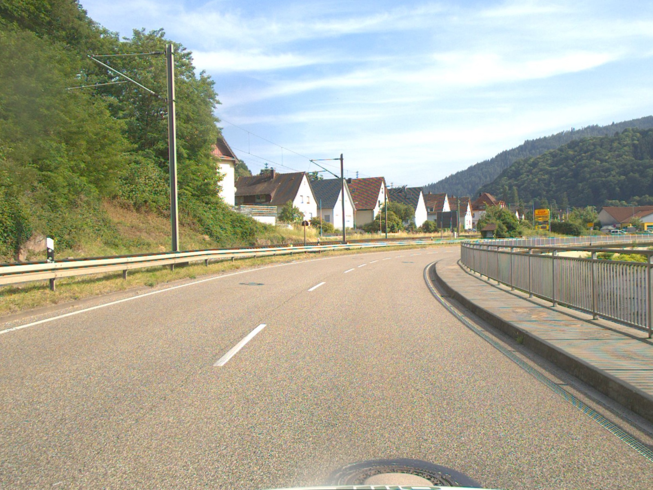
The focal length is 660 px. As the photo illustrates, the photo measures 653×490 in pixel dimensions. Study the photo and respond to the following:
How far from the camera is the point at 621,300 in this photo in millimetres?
10174

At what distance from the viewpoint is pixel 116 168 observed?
37.5 meters

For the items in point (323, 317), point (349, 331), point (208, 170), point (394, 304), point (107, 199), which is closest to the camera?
point (349, 331)

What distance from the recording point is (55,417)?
18.4 ft

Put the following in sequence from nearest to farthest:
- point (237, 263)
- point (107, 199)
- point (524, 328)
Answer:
point (524, 328) < point (237, 263) < point (107, 199)

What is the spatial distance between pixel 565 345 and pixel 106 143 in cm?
3246

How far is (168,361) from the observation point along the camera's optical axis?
8142 millimetres

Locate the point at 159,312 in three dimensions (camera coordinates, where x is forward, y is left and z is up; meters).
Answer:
(13.13, 3.28, -1.28)

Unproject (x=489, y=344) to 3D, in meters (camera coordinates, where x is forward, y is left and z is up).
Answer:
(9.94, -2.49, -1.45)

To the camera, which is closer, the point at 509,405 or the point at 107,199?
the point at 509,405

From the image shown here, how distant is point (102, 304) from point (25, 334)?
430cm

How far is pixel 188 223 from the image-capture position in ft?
160

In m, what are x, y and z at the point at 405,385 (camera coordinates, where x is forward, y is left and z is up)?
(6.97, -0.84, -1.42)

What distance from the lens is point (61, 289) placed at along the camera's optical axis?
1464 cm

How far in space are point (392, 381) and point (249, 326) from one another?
4640 millimetres

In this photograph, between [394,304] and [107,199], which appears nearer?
[394,304]

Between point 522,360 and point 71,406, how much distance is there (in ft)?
18.1

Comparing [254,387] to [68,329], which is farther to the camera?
[68,329]

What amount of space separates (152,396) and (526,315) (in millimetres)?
7820

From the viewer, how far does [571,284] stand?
41.5 ft

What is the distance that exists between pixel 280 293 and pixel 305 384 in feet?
36.4

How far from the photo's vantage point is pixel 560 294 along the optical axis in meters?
13.4

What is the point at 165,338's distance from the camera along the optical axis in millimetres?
9907
